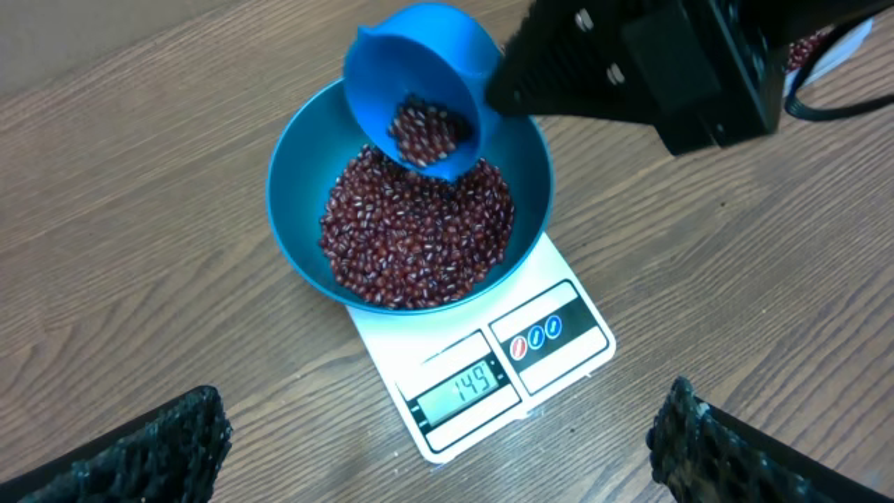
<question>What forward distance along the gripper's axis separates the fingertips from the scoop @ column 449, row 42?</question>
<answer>16.0cm</answer>
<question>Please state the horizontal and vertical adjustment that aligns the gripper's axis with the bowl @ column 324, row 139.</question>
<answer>Left 8.3cm, up 0.6cm</answer>
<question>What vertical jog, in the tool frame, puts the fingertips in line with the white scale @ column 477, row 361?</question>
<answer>Down 12.9cm</answer>
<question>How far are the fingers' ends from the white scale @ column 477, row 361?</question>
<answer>21.7cm</answer>
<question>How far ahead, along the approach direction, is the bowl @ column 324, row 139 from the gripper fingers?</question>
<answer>23.6cm</answer>
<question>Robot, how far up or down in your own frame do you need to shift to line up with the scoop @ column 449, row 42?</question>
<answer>Up 6.7cm</answer>
